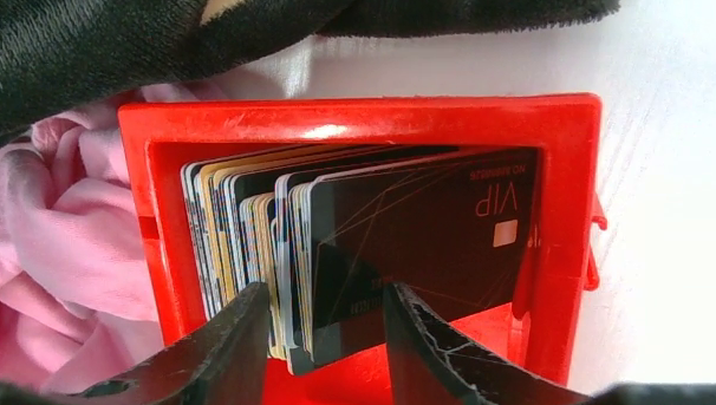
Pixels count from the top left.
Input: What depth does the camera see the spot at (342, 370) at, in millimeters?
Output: 232 millimeters
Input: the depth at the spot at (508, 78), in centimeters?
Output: 17.8 centimeters
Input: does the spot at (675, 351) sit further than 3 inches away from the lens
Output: Yep
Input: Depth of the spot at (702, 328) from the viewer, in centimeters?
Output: 18.3 centimeters
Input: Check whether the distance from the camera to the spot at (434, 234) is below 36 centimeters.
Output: Yep
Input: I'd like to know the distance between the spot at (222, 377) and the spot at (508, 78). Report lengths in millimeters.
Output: 141 millimeters
